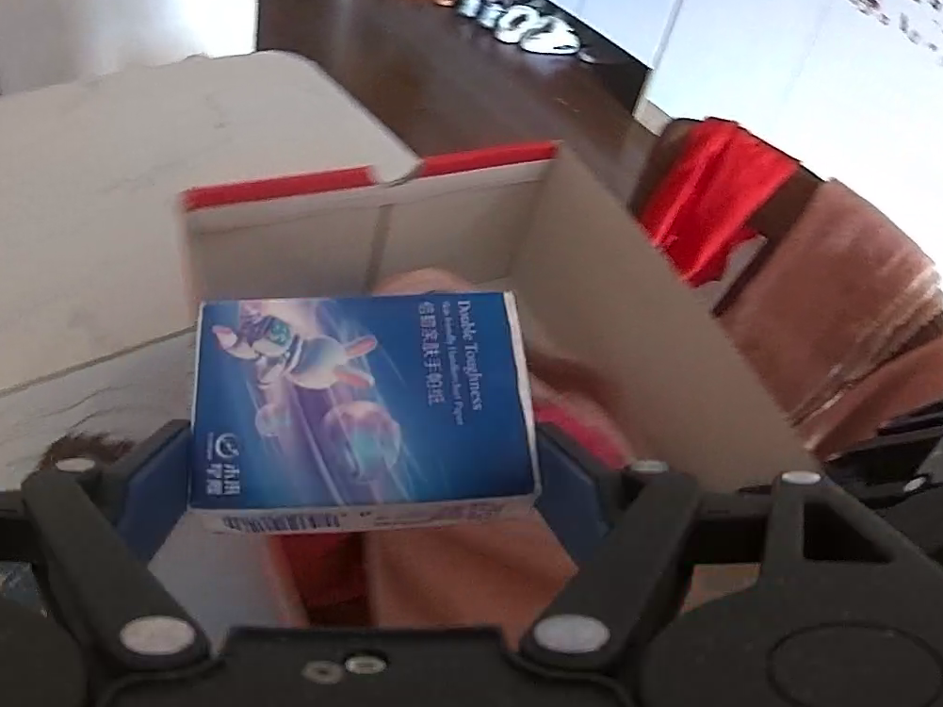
Width-wise, the blue tissue pack comes in at 7 cm.
Between the blue tissue pack and the red cloth at 724,172, the lens is nearest to the blue tissue pack.
